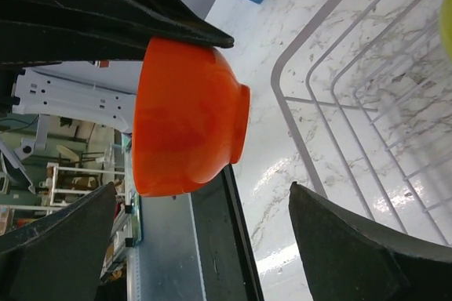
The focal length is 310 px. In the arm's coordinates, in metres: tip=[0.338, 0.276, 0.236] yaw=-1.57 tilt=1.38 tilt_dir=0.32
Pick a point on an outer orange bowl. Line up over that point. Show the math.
Outer orange bowl: at (192, 104)
Where the gripper would land: (424, 216)
Error right in the image ≈ 0.003 m
Error up in the image ≈ 0.044 m
Image right, in the arm's axes = (cos(yaw), sin(yaw)) = (cos(-1.57), sin(-1.57)) = (0.001, -1.000)
Image up, in the arm's axes = (-sin(yaw), cos(yaw)) = (1.000, 0.001)
Move = error right × image right + error up × image up = 0.003 × (0.001, -1.000) + 0.044 × (1.000, 0.001) = (0.044, -0.003) m
New position = tip + move = (0.338, 0.276) + (0.044, -0.003) = (0.382, 0.273) m
Distance to move = √(0.044² + (-0.003)²) = 0.044 m
Lined up before moving (within 0.02 m)? 0.044 ≥ 0.02, so no
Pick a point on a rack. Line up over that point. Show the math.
Rack: at (369, 113)
Where the gripper would land: (424, 216)
Error right in the image ≈ -0.028 m
Error up in the image ≈ 0.110 m
Image right, in the arm's axes = (cos(yaw), sin(yaw)) = (cos(-1.57), sin(-1.57)) = (0.001, -1.000)
Image up, in the arm's axes = (-sin(yaw), cos(yaw)) = (1.000, 0.001)
Move = error right × image right + error up × image up = -0.028 × (0.001, -1.000) + 0.110 × (1.000, 0.001) = (0.110, 0.028) m
New position = tip + move = (0.338, 0.276) + (0.110, 0.028) = (0.448, 0.304) m
Distance to move = √(0.110² + 0.028²) = 0.114 m
Lined up before moving (within 0.02 m)? 0.114 ≥ 0.02, so no
